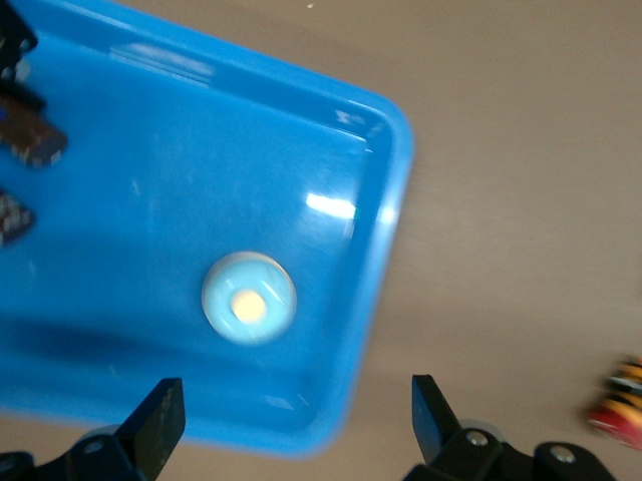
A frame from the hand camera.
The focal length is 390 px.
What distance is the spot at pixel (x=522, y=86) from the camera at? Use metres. Close to 0.330 m.
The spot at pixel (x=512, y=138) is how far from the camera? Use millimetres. 330 mm, roughly.
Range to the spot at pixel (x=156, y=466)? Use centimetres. Roughly 12.4 cm from the viewpoint.
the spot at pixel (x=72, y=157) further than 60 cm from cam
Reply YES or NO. NO
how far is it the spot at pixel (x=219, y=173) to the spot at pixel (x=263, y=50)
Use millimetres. Roughly 99 mm.
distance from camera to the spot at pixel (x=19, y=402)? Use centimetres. The depth is 24.4 cm.
